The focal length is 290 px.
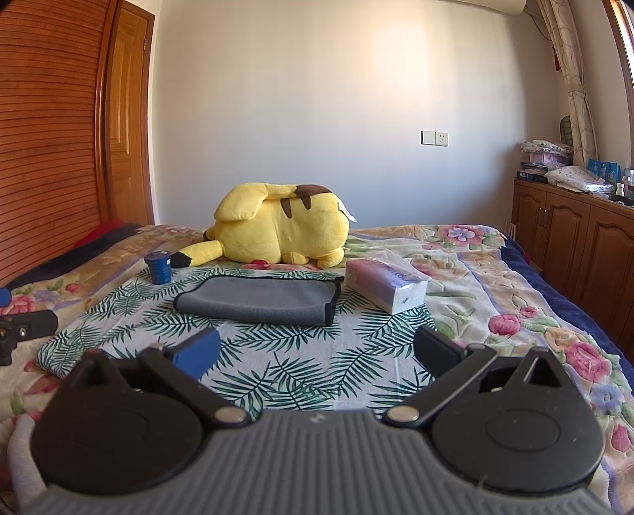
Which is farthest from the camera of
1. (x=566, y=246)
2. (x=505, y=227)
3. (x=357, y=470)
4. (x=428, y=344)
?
(x=505, y=227)

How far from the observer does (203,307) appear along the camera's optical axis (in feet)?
1.58

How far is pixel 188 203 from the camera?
6.089ft

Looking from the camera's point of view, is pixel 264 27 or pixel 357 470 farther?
pixel 264 27

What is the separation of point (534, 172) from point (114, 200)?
2.08m

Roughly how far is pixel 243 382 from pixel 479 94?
1898 mm

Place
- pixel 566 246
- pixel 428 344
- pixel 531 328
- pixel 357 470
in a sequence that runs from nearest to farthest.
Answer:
pixel 357 470, pixel 428 344, pixel 531 328, pixel 566 246

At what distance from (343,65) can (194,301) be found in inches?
62.95

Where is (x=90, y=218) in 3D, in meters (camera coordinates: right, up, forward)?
(-0.816, 0.147, 0.813)

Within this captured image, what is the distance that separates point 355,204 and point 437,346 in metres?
1.68

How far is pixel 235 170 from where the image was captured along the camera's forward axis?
1.75m

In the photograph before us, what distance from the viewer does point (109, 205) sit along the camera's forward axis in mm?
884

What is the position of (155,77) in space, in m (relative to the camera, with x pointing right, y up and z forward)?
(-1.167, 1.300, 1.556)

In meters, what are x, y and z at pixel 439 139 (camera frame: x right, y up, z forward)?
(0.710, 0.710, 1.529)

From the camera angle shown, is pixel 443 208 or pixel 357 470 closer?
pixel 357 470

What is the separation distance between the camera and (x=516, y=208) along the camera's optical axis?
60.04 inches

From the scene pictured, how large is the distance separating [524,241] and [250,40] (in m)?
2.09

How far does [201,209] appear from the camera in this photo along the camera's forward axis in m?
1.86

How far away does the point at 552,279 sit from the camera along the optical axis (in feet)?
3.75

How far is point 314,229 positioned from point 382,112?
1160 millimetres

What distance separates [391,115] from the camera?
1.53 m

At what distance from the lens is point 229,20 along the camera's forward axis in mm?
1388

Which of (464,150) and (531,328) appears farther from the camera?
(464,150)
